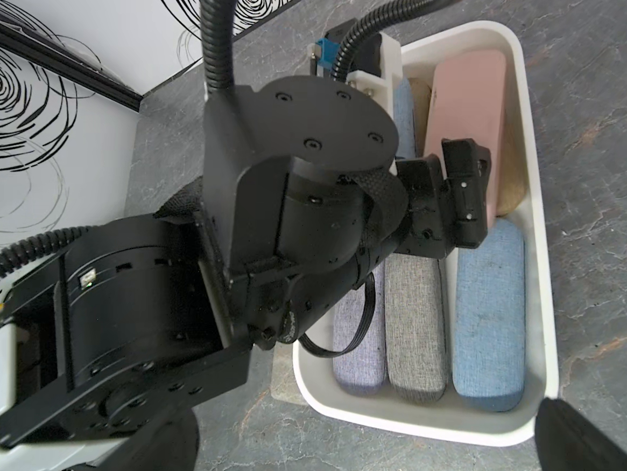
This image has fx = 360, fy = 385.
Query: Straight-line distance, gripper fingertips to the grey-brown marbled oblong case located at (414,307)?
Result: From the end effector fingertips to the grey-brown marbled oblong case located at (414,307) it is 264 millimetres.
Query: Along the line the hand is pointing, how far ahead of the fingertips does the blue case located at (489,332) lie?
Result: The approach depth from the fingertips to the blue case located at (489,332) is about 179 millimetres.
Query: Lateral offset, tool tip to the blue case located at (489,332)?
Result: The left/right gap between the gripper fingers and the blue case located at (489,332) measures 106 millimetres to the right.
Query: How far ahead along the tool axis is the white bin located at (446,420) from the TCP?
Result: Ignoring sideways offset, the white bin located at (446,420) is ahead of the fingertips along the tool axis by 140 millimetres.
